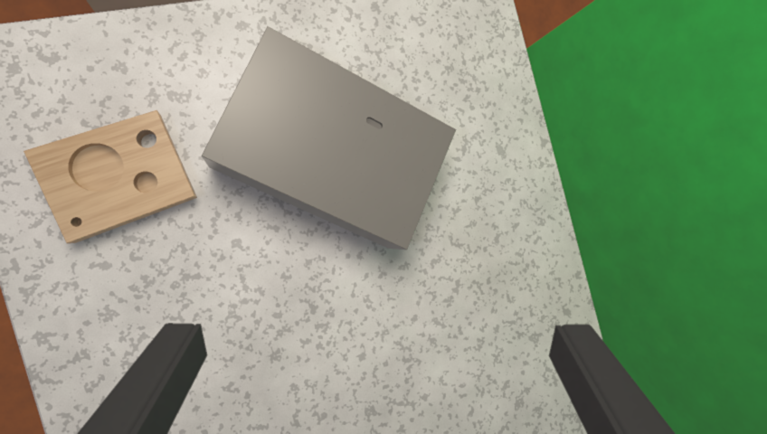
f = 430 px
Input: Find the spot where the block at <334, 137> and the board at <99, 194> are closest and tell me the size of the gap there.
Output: About 0.018 m
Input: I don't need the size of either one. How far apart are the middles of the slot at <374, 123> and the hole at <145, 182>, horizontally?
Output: About 0.183 m
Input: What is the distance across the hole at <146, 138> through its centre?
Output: About 0.014 m
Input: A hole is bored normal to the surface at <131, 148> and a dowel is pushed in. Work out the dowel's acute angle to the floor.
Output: About 90 degrees
